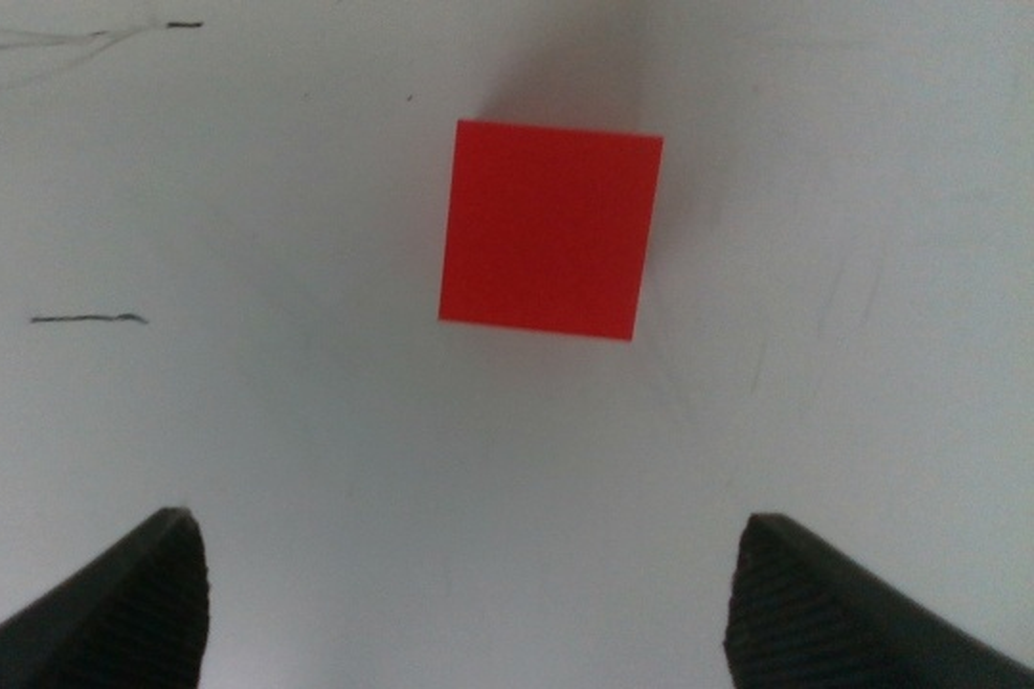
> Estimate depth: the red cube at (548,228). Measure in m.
about 0.204m
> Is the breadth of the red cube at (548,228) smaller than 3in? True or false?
true
